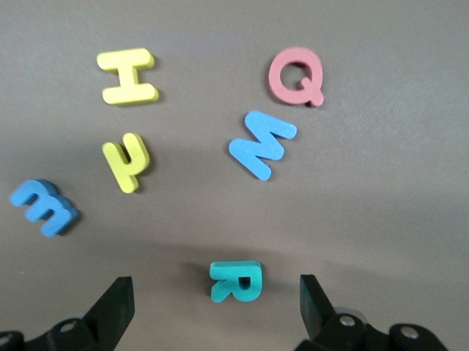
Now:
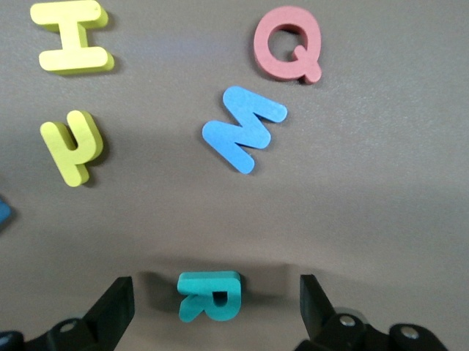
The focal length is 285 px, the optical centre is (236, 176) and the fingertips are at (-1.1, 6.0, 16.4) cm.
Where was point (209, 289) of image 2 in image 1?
[236, 275]
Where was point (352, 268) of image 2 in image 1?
[355, 258]
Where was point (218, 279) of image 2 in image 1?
[242, 267]
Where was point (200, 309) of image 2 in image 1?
[228, 292]
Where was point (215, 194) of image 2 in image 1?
[239, 197]
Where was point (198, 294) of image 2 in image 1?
[227, 279]
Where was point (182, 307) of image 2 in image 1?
[214, 290]
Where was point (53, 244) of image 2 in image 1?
[110, 239]
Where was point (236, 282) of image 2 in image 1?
[257, 270]
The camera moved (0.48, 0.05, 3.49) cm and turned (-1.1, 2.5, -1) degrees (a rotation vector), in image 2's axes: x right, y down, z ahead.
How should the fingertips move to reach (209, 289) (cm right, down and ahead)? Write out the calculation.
Match in image 1: (236, 275)
Lens distortion: small
Without the rotation = (236, 275) rotated by (1.1, -2.5, 1) degrees = (222, 269)
Disparity in y = 269 - 289 = -20 px
Pixels from centre = 269 - 176 = 93 px
Depth = (focal length × move down - pixels from centre × move ahead) / disparity = (285 × 0.05 - 93 × 3.49) / (-20) = (14.25 - 324.57) / (-20) = -310.32 / (-20) = 15.5 cm
Right of the camera = (x - centre x) × depth / focal length = (209 - 236) × 15.5 / 285 = -1.5 cm
Down from the camera = (y - centre y) × depth / focal length = (289 - 176) × 15.5 / 285 = 6.1 cm
From the fingertips = (right, down, depth) - fingertips = (-1.5, 6.1, 15.5) - (-1.1, 6.0, 16.4) = (-0.4, 0.1, -0.9) cm
Between the fingers? yes
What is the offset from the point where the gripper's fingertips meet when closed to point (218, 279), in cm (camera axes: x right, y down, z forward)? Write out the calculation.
Match in image 1: (242, 267)
Lens distortion: small
Without the rotation = (242, 267) rotated by (1.1, -2.5, 1) degrees = (228, 261)
Disparity in y = 261 - 279 = -18 px
Pixels from centre = 261 - 176 = 85 px
Depth = (focal length × move down - pixels from centre × move ahead) / disparity = (285 × 0.05 - 85 × 3.49) / (-18) = (14.25 - 296.65) / (-18) = -282.4 / (-18) = 15.7 cm
Right of the camera = (x - centre x) × depth / focal length = (218 - 236) × 15.7 / 285 = -1.0 cm
Down from the camera = (y - centre y) × depth / focal length = (279 - 176) × 15.7 / 285 = 5.7 cm
From the fingertips = (right, down, depth) - fingertips = (-1.0, 5.7, 15.7) - (-1.1, 6.0, 16.4) = (0.1, -0.3, -0.7) cm
Between the fingers? yes
